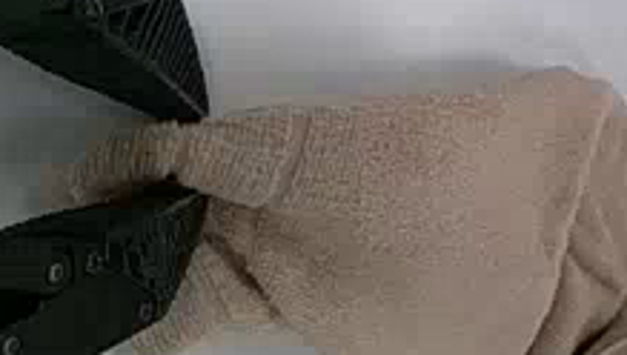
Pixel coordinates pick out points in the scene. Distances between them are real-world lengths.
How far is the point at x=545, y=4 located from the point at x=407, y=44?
Around 9.3 centimetres.
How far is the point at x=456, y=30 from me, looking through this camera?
Around 27.2 centimetres.
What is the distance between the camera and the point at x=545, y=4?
Around 30.0 centimetres.
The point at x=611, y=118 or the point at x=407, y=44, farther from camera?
The point at x=611, y=118.
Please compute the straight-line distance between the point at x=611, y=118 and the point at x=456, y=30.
Around 12.0 centimetres.
